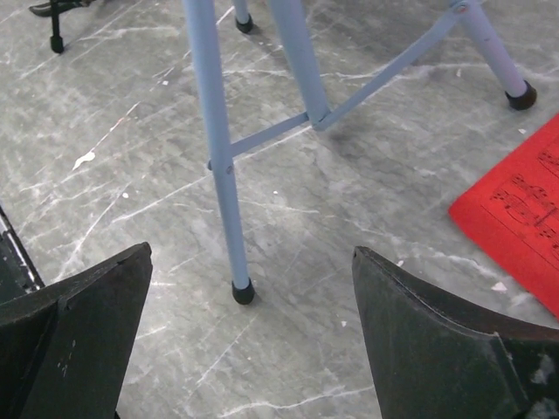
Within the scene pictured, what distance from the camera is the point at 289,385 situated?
1.034 feet

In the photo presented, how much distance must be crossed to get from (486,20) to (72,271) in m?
0.432

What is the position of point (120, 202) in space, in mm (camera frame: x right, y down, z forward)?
(-177, -7, 411)

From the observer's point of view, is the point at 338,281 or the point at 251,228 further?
the point at 251,228

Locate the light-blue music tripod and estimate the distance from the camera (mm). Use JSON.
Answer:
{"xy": [223, 157], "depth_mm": 218}

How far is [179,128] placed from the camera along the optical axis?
16.49 inches

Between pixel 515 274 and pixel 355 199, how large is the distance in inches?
5.39

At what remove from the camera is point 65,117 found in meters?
0.472

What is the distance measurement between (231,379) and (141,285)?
22.7 centimetres

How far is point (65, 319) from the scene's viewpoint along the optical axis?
85 millimetres

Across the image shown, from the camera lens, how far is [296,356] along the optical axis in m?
0.321

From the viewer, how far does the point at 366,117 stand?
0.366 meters

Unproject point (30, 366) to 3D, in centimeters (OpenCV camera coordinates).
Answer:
(-4.9, 3.1, 7.2)

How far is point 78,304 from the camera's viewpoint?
0.297 ft

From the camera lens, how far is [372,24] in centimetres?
39.4

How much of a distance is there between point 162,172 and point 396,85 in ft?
0.841

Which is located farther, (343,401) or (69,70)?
(69,70)

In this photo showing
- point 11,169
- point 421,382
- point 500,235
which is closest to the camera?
point 421,382
